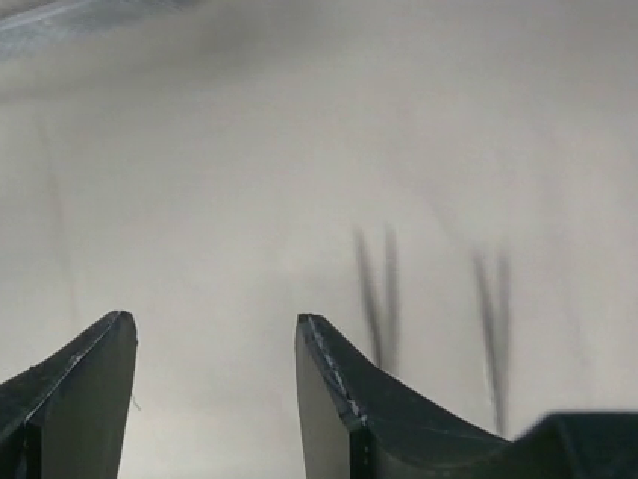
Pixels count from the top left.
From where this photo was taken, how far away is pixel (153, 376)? 15.6 inches
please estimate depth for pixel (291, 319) 14.7 inches
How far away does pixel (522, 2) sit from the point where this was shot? 13.0 inches
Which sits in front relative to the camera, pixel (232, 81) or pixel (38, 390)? Pixel (38, 390)
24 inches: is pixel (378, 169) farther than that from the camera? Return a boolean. False
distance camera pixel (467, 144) 13.5 inches
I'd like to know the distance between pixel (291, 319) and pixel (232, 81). 5.4 inches
